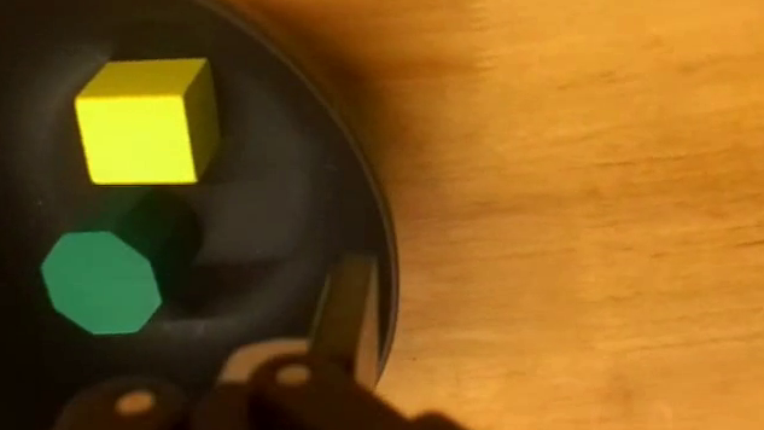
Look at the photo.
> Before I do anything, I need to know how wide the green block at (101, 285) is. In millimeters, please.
32mm
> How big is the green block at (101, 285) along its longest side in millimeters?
52mm
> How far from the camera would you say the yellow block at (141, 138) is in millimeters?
269mm
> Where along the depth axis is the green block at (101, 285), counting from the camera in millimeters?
281mm
